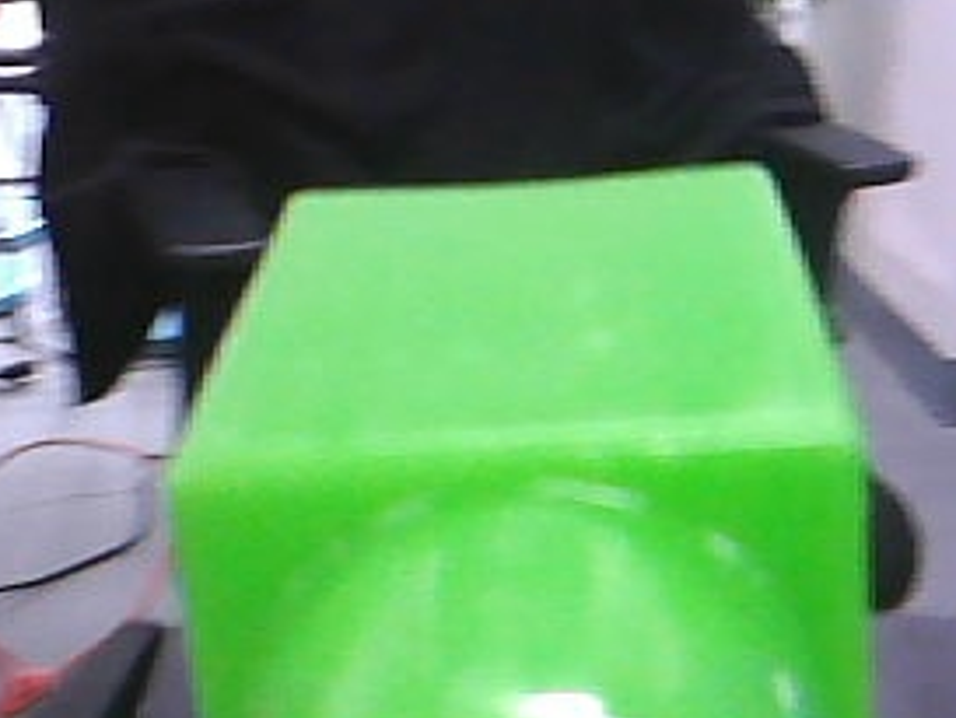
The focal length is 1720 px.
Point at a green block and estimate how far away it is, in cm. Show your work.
Location: (516, 485)
Edges: (197, 663), (866, 663)
Span in pixels = 866 − 197 = 669 px
True span ≈ 3.4 cm
Distance = focal length × true span / span in pixels = 1720 × 3.4 / 669 = 8.7 cm
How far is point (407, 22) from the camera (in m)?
1.492
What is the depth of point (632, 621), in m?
0.079
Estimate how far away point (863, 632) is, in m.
0.089
